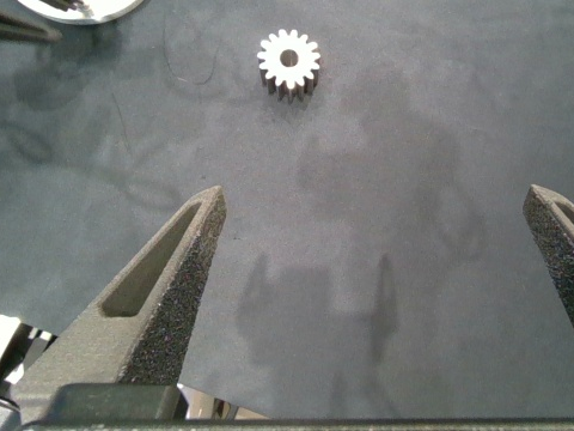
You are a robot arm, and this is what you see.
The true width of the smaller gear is 4.8 cm.
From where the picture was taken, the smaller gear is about 33.0 cm away.
